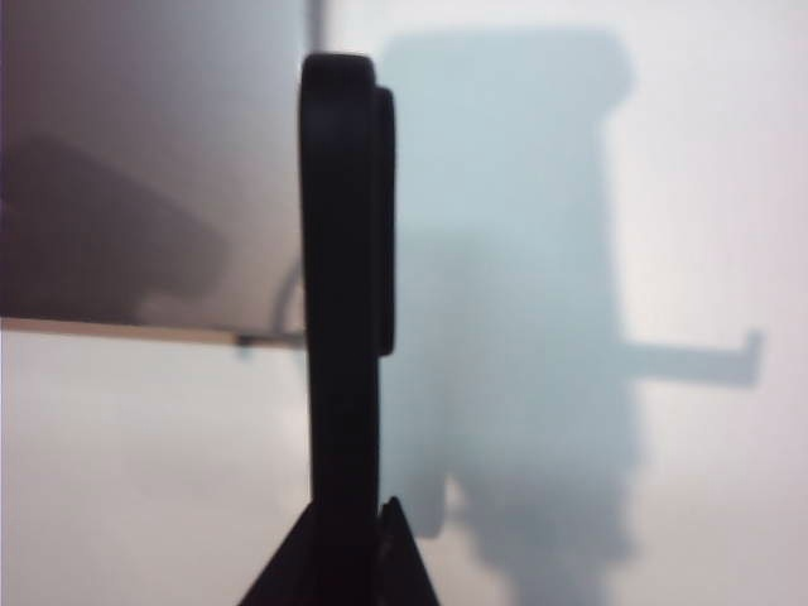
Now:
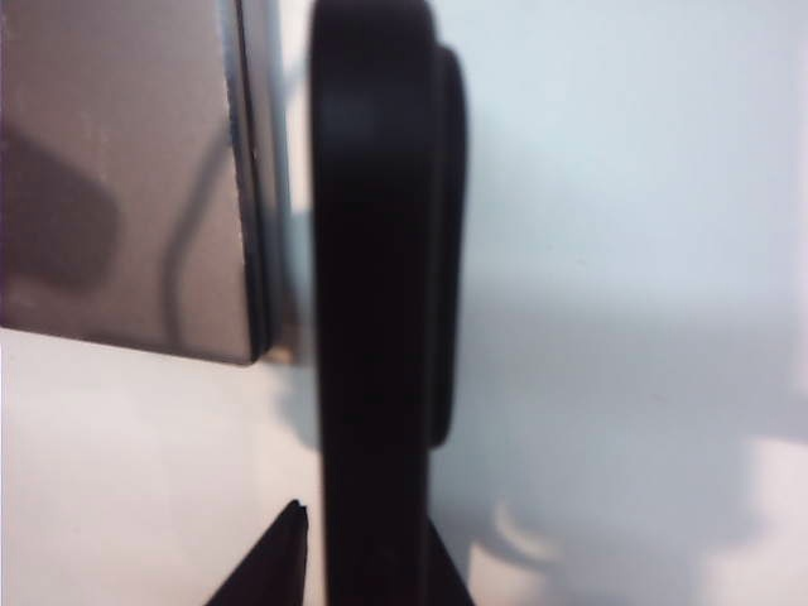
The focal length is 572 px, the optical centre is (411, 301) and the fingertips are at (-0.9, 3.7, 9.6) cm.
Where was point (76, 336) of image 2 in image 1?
[193, 329]
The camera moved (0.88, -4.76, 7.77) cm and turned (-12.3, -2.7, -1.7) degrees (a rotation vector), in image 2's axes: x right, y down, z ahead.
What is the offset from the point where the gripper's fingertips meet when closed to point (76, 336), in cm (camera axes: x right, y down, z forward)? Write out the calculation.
In image 1: (193, 329)
Lens distortion: small
With the camera's turn undone = (193, 329) rotated by (12.3, 2.7, 1.7) degrees = (222, 200)
Parallax in x = 222 - 76 = 146 px
Pixels from centre = 222 - 411 = -189 px
Depth = (focal length · move right - pixels from centre · move ahead) / parallax = (572 · 0.88 - (-189) · 7.77) / 146 = (503.36 - (-1468.53)) / 146 = 1971.89 / 146 = 13.5 cm
Right of the camera = (x - centre x) · depth / focal length = (76 - 411) · 13.5 / 572 = -7.9 cm
Down from the camera = (y - centre y) · depth / focal length = (336 - 301) · 13.5 / 572 = 0.8 cm
Offset = (right, down, depth) - fingertips = (-7.9, 0.8, 13.5) - (-0.9, 3.7, 9.6) = (-7.0, -2.9, 3.9) cm
Between the fingers? no
